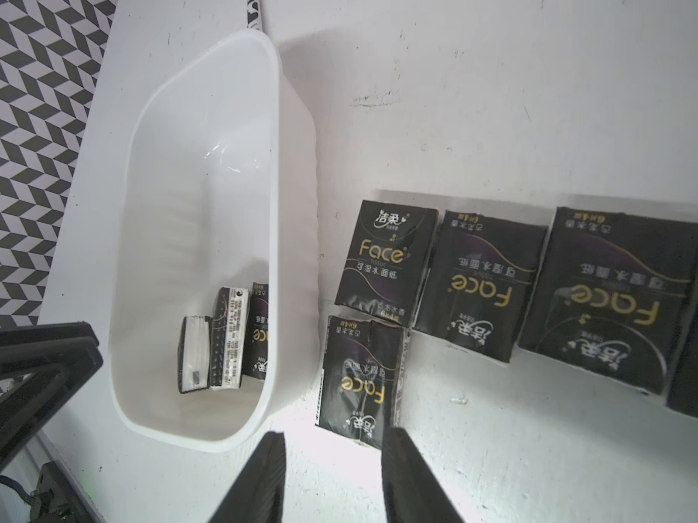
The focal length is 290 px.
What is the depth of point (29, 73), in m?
0.432
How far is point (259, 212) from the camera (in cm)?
23.7
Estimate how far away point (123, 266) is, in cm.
24.2
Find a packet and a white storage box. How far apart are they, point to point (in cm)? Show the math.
Packet: pixel (486, 258), depth ≈ 13.7 cm
White storage box: pixel (219, 220), depth ≈ 25.9 cm
Offset across the image ≈ 16.5 cm
Depth offset = 25.9 - 13.7 = 12.2 cm
Straight-line distance = sqrt(offset across the image^2 + depth offset^2) = sqrt(16.5^2 + 12.2^2) = 20.5 cm
